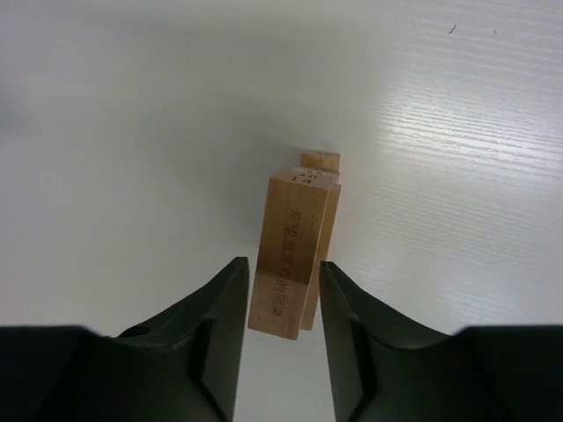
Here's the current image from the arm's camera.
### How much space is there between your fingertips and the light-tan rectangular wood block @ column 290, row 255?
0.006 metres.

